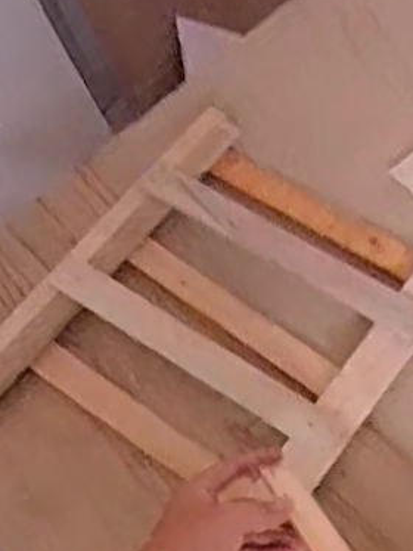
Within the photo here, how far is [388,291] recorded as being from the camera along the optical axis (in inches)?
29.72

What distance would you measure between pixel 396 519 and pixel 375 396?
0.105m

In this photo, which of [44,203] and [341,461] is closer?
[341,461]

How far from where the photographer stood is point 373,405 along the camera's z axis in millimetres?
713

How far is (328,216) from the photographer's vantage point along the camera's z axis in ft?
2.651

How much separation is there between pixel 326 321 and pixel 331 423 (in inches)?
3.56

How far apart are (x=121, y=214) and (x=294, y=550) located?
37.1 cm

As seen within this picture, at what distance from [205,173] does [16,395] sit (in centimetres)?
28.0

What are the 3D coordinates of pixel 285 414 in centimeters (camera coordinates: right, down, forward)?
(6.6, 11.6, 70.8)

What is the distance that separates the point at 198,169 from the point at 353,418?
0.973 feet

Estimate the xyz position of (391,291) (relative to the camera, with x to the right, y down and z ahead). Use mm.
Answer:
(164, 15, 754)

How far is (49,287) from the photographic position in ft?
2.538

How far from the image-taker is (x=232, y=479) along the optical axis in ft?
1.966

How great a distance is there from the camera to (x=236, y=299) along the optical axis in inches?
29.69

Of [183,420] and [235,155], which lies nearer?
[183,420]

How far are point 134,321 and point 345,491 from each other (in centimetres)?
23.3

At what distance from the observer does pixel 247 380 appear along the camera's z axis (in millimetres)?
726

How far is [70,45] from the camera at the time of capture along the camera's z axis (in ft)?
4.603

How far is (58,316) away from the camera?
76.3 centimetres

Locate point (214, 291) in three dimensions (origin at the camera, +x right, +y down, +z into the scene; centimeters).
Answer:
(0.7, 1.5, 75.8)
